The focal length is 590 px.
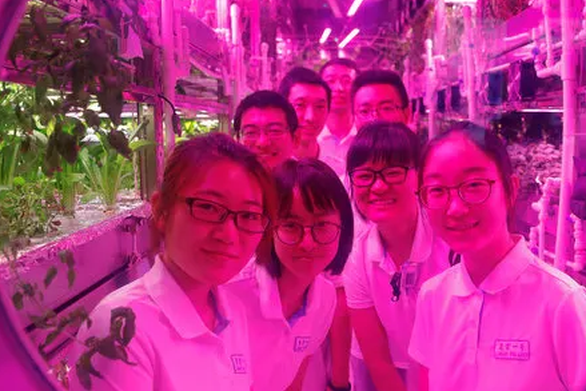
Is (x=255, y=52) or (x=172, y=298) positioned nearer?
(x=172, y=298)

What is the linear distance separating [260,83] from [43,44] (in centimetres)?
449

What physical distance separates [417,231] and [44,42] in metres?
1.04

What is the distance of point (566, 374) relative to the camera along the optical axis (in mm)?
1001

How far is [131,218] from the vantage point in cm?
192

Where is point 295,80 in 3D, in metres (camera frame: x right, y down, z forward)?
(0.01, -0.55, 2.84)

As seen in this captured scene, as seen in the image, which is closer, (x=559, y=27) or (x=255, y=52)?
(x=559, y=27)

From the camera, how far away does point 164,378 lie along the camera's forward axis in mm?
1046

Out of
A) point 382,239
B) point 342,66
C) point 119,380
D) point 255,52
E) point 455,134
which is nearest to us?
point 119,380

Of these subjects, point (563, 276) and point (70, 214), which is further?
point (70, 214)

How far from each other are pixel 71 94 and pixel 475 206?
82cm

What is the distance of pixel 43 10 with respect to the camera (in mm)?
1152

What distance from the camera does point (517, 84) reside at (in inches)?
90.3

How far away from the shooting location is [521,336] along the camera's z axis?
1102 millimetres

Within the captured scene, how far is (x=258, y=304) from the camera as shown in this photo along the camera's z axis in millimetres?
1424

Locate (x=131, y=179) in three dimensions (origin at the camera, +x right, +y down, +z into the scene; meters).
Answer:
(-0.53, -0.05, 1.98)

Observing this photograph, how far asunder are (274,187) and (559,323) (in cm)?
59

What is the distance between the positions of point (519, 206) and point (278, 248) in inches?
24.4

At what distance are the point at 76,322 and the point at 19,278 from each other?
0.40ft

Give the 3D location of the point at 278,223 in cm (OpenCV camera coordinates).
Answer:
(-3, 6, 130)

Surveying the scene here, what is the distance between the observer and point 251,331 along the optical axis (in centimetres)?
141

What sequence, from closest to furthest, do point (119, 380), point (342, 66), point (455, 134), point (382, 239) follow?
point (119, 380) → point (455, 134) → point (382, 239) → point (342, 66)

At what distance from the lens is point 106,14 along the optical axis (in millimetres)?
1450
